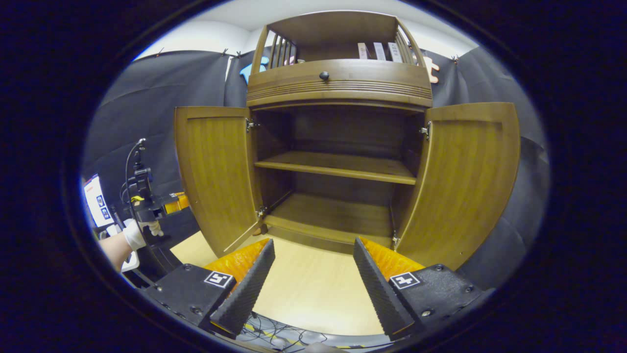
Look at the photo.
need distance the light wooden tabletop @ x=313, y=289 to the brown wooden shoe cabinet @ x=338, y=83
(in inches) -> 27.5 in or so.
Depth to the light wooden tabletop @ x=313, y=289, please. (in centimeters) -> Depth: 39.4 cm.
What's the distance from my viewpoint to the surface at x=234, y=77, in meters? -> It's 0.828 m away.
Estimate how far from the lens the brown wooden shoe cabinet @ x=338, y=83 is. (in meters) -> It's roughly 0.329 m from the lens.
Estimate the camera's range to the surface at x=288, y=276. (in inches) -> 17.5 in, roughly.
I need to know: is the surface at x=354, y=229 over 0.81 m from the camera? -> No
